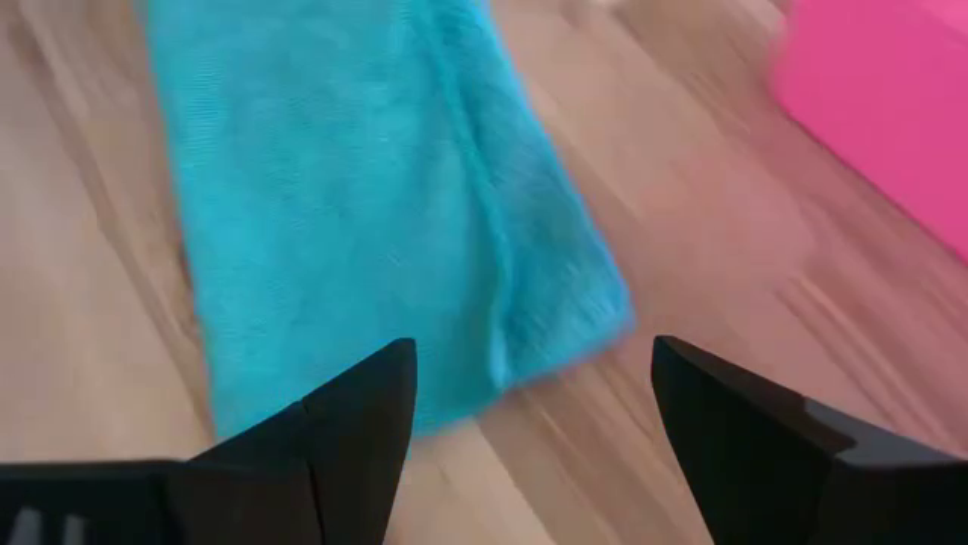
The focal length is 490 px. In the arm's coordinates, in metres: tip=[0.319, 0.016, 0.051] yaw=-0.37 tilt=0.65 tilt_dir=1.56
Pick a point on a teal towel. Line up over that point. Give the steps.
Teal towel: at (384, 218)
Where the gripper would land: (570, 371)
Gap right in the image ≈ -0.069 m
Gap up in the image ≈ 0.059 m
Image right, in the arm's axes = (cos(yaw), sin(yaw)) = (cos(-0.37), sin(-0.37)) = (0.932, -0.362)
Image up, in the arm's axes = (-sin(yaw), cos(yaw)) = (0.362, 0.932)
Move = gap right × image right + gap up × image up = -0.069 × (0.932, -0.362) + 0.059 × (0.362, 0.932) = (-0.043, 0.080) m
Target = tip + move = (0.319, 0.016) + (-0.043, 0.080) = (0.276, 0.096) m
Distance to move = √((-0.043)² + 0.080²) = 0.091 m
Already lined up (within 0.02 m)? 0.091 ≥ 0.02, so no
